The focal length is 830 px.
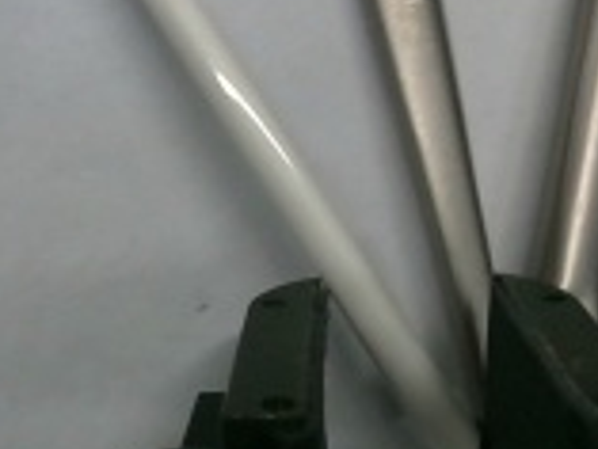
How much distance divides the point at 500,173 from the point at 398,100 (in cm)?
1.9

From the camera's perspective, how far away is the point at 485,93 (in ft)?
0.411

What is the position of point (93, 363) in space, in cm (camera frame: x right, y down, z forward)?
(-2.7, 1.8, 10.8)

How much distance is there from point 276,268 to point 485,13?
0.051m

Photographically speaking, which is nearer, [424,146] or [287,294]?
[287,294]

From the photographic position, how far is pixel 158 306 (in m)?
0.111

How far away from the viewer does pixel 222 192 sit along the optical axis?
0.115 m

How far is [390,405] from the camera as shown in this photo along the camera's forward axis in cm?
10.9

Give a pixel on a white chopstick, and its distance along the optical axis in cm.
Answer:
[295, 192], 11.7 cm

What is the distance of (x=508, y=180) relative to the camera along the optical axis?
125 mm

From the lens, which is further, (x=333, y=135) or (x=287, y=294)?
(x=333, y=135)

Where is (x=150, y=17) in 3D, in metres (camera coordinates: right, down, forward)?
(-0.020, -0.028, 0.115)

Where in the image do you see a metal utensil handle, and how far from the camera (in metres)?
(428, 78), 0.120 metres

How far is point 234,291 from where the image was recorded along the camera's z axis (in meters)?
0.114

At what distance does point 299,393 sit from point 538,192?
2.78 inches

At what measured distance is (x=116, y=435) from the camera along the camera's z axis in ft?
0.355

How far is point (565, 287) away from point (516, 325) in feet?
0.108

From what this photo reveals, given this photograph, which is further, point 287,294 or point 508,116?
point 508,116

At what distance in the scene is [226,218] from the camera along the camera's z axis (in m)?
0.114
